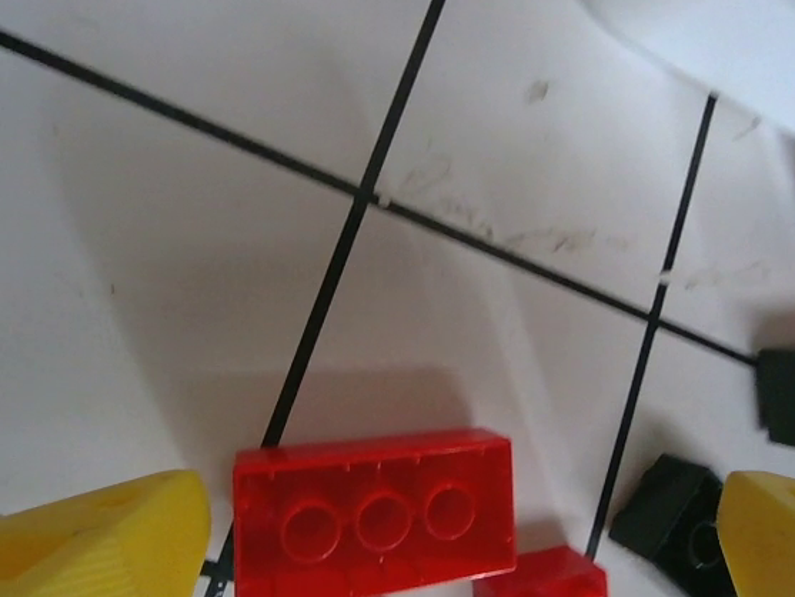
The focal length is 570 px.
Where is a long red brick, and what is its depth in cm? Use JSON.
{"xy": [371, 520], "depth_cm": 12.7}
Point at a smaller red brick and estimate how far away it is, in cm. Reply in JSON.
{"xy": [540, 596], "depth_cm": 14.2}
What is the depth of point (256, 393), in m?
0.14
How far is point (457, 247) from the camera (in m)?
0.16
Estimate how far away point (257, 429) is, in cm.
13.9
